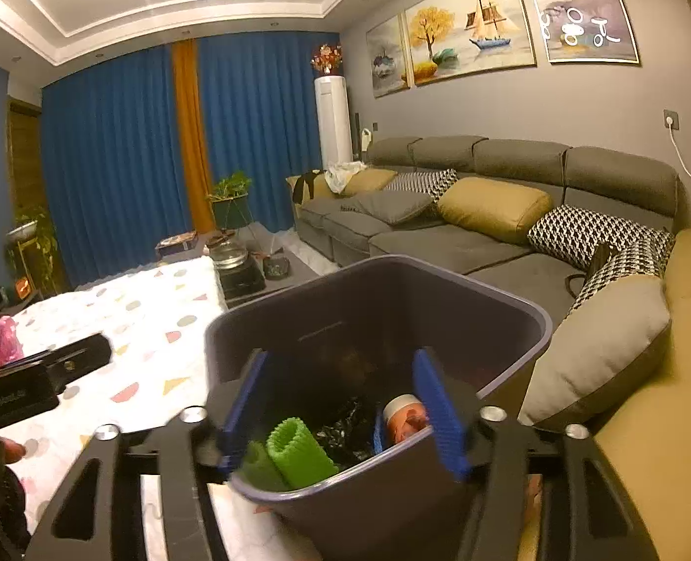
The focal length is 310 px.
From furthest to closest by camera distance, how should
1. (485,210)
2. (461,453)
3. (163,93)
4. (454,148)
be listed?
(163,93) > (454,148) > (485,210) > (461,453)

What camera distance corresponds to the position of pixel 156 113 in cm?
240.1

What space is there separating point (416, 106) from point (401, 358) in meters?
2.59

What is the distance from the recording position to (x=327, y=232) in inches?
83.48

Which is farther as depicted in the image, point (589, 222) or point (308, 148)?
point (308, 148)

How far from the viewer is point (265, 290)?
1048 millimetres

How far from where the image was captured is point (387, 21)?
214.1cm

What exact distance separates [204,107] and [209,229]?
4.443 feet

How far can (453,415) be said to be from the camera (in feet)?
0.25

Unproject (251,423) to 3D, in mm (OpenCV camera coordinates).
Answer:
(-29, 43, 82)

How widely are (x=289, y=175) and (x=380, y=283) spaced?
3.25 metres

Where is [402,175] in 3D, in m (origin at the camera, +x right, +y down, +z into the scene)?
(0.436, -0.805, 2.219)

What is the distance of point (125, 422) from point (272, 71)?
364.2 cm

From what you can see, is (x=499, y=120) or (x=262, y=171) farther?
(x=262, y=171)

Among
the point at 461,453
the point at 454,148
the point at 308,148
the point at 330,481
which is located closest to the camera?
the point at 461,453

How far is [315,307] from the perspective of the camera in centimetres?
33.8

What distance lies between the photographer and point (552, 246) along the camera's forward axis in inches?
42.21

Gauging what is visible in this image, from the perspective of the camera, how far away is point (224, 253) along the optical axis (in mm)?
975

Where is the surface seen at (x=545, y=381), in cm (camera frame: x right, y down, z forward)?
(28.1, 14.2, 34.5)

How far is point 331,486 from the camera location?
10.7 cm

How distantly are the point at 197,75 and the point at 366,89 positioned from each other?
186.5 cm

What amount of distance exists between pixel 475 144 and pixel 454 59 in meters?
0.76

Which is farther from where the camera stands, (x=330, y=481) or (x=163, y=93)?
(x=163, y=93)
